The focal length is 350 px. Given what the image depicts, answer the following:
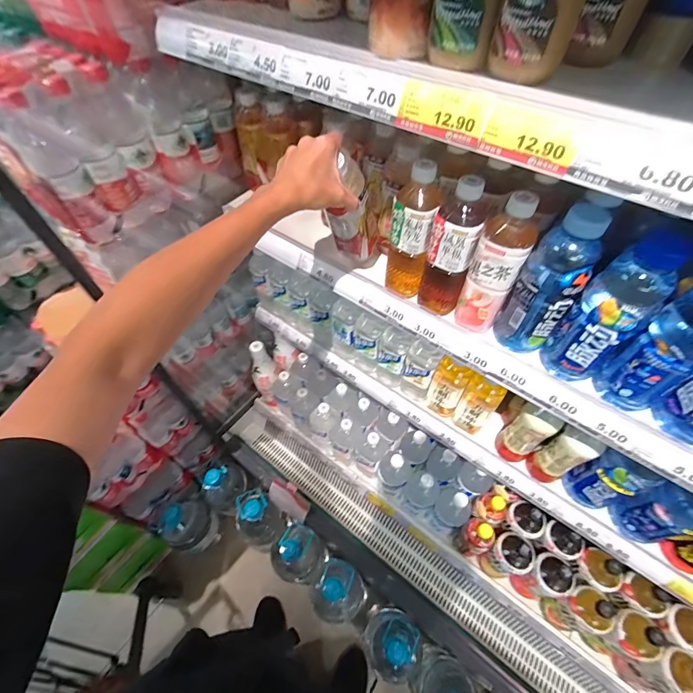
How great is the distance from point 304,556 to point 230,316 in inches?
30.71

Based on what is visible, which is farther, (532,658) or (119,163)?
(532,658)

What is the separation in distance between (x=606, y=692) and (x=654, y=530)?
0.604m

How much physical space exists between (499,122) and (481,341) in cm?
29.9

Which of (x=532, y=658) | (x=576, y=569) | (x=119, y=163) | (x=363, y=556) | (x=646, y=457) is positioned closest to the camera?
(x=646, y=457)

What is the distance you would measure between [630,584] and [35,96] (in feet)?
4.620

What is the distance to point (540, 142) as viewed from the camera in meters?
0.296

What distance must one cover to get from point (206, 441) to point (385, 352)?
33.80 inches

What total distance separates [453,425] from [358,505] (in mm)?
519

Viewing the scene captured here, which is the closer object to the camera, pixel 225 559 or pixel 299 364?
pixel 299 364

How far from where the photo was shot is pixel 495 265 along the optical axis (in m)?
0.429

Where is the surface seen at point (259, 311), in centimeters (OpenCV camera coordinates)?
(-24.7, -10.0, 99.8)

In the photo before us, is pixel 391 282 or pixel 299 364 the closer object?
pixel 391 282

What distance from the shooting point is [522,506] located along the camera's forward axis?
0.868m

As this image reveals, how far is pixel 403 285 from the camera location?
0.578 metres

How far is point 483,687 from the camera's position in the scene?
101.1 cm

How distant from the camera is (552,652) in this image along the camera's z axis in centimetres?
89.1

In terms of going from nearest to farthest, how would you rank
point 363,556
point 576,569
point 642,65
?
point 642,65, point 576,569, point 363,556

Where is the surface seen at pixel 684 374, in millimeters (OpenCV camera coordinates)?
(365, 31, 379)

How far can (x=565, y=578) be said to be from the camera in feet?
2.482

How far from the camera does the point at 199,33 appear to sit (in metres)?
0.465

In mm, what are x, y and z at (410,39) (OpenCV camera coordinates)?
(62, -296, 339)

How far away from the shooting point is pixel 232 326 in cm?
101.9
